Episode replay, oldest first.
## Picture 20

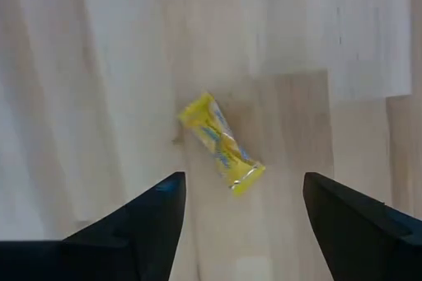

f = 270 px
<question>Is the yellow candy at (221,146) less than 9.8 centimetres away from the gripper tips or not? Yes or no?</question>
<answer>Yes.</answer>
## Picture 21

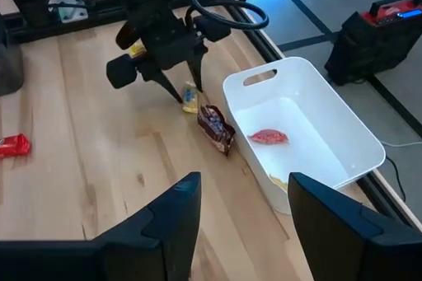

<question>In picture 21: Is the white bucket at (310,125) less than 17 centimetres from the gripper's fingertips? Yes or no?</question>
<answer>No.</answer>
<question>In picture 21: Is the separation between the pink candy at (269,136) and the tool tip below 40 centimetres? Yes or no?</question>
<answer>Yes.</answer>
